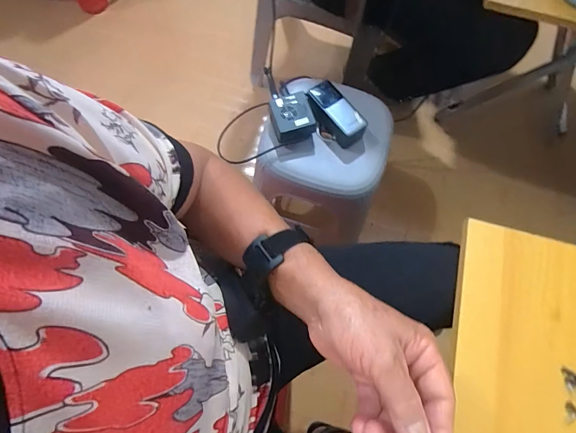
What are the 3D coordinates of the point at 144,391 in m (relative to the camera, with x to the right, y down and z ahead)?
(-0.079, 0.096, 0.188)

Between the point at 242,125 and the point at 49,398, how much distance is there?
2.906 ft

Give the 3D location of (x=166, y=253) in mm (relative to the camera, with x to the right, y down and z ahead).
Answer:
(-83, 25, 235)

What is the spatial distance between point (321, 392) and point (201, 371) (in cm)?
65.0

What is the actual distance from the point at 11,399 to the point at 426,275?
42.6cm

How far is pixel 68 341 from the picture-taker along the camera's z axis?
0.16m

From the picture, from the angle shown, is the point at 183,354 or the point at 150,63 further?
the point at 150,63

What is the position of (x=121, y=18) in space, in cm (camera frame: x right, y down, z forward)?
(-54.9, -65.0, 113.2)

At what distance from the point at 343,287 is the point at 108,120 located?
7.69 inches

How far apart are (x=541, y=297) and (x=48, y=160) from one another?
488 mm

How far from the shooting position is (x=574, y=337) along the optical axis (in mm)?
386

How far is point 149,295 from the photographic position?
195 millimetres

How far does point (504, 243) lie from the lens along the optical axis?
0.42m

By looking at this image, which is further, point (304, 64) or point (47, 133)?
point (304, 64)

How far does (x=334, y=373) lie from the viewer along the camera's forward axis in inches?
31.69

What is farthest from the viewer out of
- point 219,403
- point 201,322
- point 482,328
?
point 482,328

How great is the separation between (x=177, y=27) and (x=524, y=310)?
4.126 ft

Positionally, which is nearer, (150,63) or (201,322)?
(201,322)

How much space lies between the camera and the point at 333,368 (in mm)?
809

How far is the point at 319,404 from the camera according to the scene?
771 millimetres

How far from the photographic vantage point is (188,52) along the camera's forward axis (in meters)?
1.16

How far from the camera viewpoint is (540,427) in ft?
1.18

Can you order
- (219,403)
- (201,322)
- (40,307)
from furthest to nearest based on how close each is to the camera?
(219,403), (201,322), (40,307)
